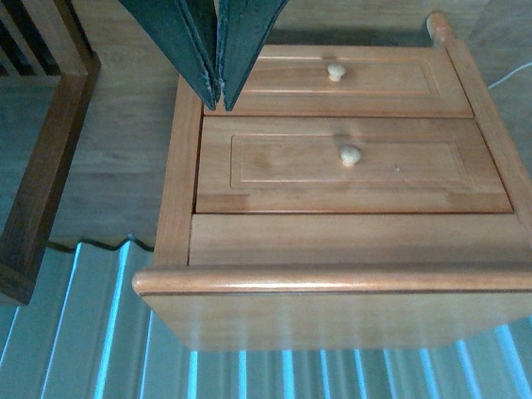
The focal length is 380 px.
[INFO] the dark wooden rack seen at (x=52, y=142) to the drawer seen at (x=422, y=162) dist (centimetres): 54.9
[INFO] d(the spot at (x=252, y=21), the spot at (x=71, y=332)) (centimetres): 132.6
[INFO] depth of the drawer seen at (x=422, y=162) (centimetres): 47.0
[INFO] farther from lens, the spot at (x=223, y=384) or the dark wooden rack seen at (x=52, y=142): spot at (x=223, y=384)
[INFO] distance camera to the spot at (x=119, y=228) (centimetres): 131.3
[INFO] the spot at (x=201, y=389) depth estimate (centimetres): 112.7
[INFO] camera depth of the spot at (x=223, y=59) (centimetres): 7.7
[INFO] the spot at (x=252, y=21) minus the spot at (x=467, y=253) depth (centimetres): -34.2
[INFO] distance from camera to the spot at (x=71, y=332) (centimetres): 116.0
